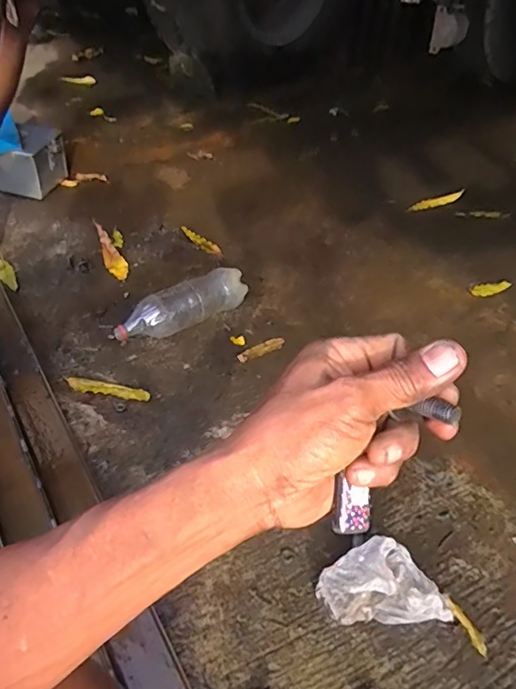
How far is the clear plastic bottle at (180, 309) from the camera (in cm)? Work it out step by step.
Opposite edges: (113, 335), (242, 280)
Physical span ≈ 30.1 cm
Span in the image = √((242 - 113)² + (335 - 280)²) = 140 px
Focal length ≈ 520 px
Depth = focal length × physical span / span in the image = 520 × 30.1 / 140 = 111.8 cm
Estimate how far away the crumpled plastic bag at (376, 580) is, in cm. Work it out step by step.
Opposite edges: (315, 593), (442, 594)
Physical span ≈ 17.6 cm
Span in the image = √((442 - 315)² + (594 - 593)²) = 127 px
Depth = focal length × physical span / span in the image = 520 × 17.6 / 127 = 72.1 cm
